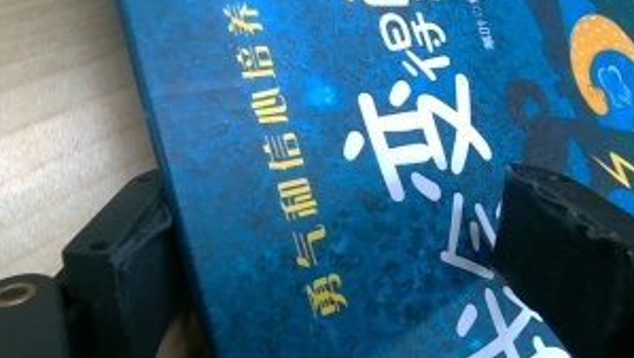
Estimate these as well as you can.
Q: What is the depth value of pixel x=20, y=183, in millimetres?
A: 92 millimetres
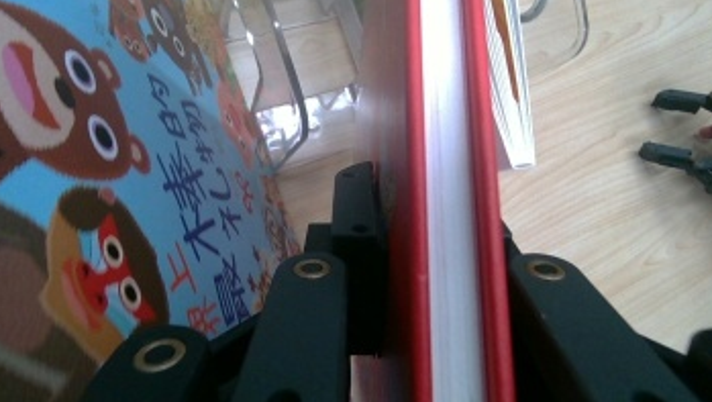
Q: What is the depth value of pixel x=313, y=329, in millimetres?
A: 62 millimetres
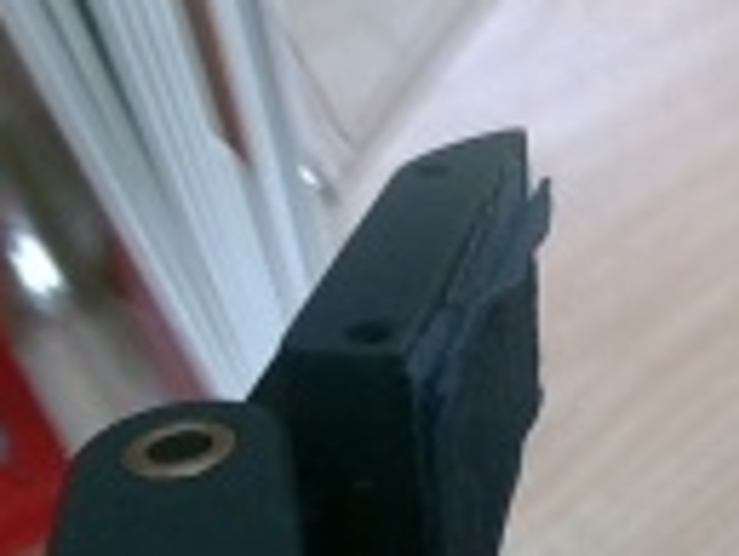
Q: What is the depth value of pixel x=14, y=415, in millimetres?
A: 283 millimetres
